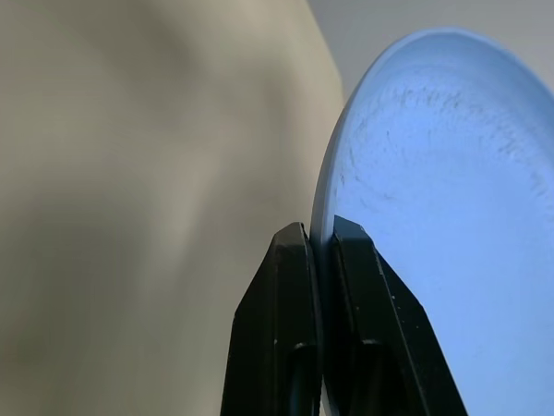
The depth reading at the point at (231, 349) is 0.061 metres.
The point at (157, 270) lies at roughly 0.170 metres from the camera.
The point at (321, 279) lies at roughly 0.076 metres from the camera.
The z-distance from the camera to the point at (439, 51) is 0.142 metres.
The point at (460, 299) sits 0.137 metres from the camera.
